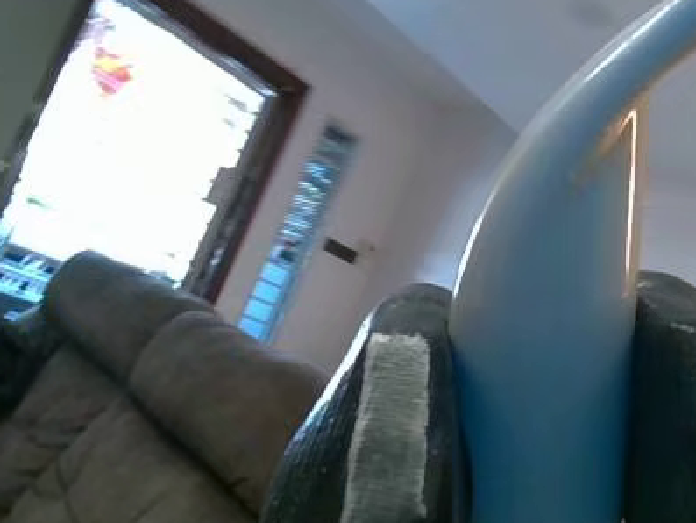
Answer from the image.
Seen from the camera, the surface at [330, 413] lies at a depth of sixty-six millimetres.
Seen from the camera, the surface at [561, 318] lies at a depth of seventy-one millimetres.
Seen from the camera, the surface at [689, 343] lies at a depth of sixty-six millimetres.
